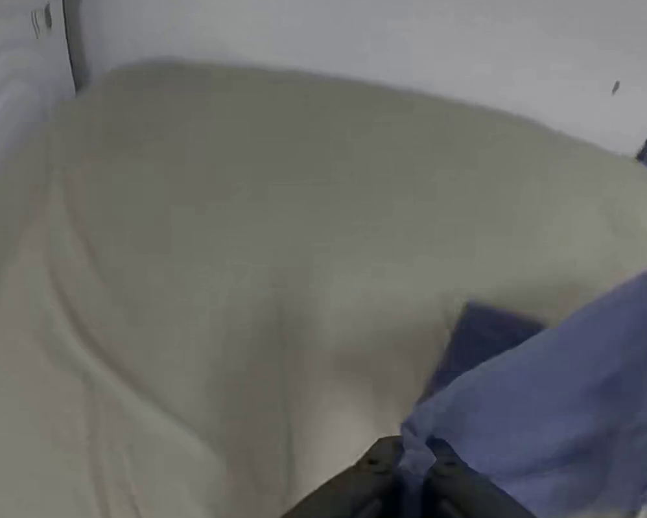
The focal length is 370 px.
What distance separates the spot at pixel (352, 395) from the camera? 13.2in
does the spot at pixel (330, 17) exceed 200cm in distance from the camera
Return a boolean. false
